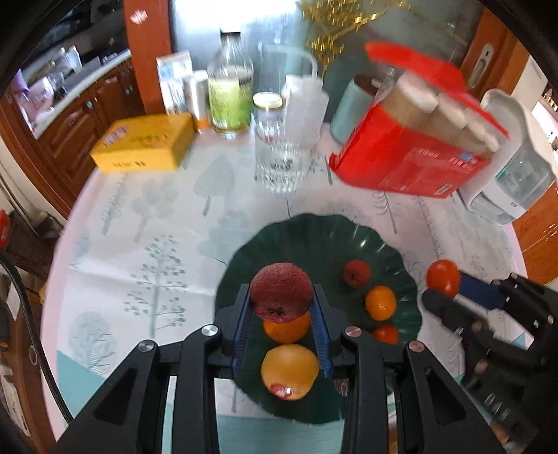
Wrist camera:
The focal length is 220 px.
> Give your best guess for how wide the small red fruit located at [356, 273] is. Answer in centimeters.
I'd say 3.4cm.
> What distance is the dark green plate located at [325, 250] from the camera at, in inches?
That's 10.1in.
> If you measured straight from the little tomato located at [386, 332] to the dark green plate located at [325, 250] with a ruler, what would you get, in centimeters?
Roughly 12.3cm in a straight line.
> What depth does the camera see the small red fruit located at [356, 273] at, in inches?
The camera is 8.8in from the small red fruit located at [356, 273].
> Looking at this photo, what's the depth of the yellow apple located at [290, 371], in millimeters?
It's 154mm away.
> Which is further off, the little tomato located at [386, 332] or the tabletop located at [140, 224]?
It would be the tabletop.
